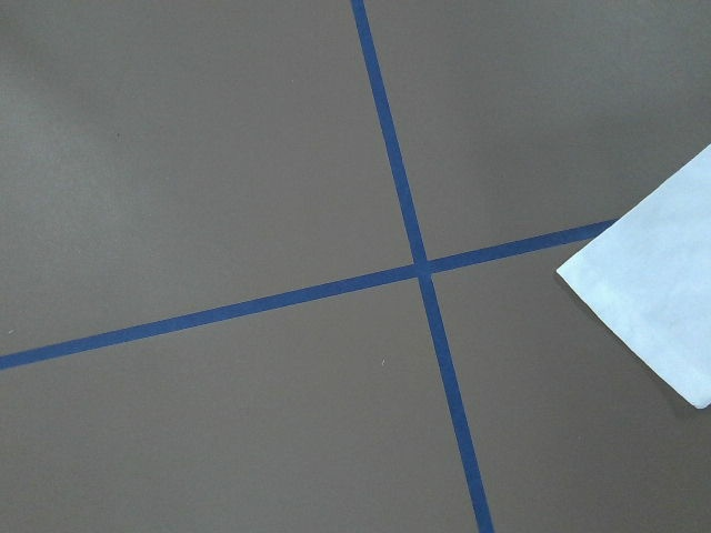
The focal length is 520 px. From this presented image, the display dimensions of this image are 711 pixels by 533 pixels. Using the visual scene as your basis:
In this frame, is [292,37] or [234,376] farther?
[292,37]

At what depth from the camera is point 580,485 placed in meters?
0.345

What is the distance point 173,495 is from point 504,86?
15.19 inches

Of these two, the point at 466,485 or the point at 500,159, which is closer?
the point at 466,485

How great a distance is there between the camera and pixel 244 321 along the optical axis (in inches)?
14.87

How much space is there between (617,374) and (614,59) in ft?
0.779

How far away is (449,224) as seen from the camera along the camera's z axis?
0.381m

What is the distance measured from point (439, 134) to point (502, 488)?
25.6 centimetres

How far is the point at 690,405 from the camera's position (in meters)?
0.349

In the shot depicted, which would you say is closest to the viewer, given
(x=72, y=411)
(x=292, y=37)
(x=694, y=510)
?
(x=694, y=510)

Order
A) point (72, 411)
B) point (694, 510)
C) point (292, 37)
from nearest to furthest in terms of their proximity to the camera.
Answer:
point (694, 510) → point (72, 411) → point (292, 37)

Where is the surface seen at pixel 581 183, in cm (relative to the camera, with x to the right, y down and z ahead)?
(16.6, -6.3, 38.0)

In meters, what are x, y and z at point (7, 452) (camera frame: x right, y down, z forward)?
(-0.253, 0.133, 0.372)

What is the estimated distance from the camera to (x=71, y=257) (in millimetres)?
394

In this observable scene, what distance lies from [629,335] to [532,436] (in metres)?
0.097

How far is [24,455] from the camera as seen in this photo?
371 millimetres

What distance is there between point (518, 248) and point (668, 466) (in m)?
0.176

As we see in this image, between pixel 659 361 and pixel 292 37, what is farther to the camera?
pixel 292 37

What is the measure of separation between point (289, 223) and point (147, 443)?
18.8 centimetres

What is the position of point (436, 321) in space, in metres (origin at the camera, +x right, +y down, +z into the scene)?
(0.057, 0.037, 0.369)

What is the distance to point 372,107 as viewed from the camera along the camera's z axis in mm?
400

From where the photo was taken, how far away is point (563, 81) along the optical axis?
0.394 metres

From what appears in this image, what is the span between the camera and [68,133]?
0.412 m
